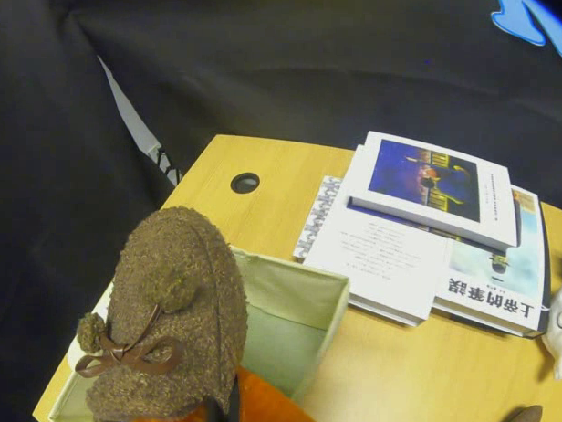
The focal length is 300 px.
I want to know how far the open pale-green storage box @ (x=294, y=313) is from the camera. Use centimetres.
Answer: 34.0 cm
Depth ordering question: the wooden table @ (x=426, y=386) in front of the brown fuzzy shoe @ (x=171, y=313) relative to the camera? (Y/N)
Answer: N
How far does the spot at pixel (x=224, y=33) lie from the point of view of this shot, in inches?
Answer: 20.3 in
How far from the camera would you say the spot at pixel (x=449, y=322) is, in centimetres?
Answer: 33.6 cm
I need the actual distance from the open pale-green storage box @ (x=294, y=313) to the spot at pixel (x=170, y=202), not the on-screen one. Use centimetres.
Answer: 37.7 cm
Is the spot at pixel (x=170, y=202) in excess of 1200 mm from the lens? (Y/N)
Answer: N
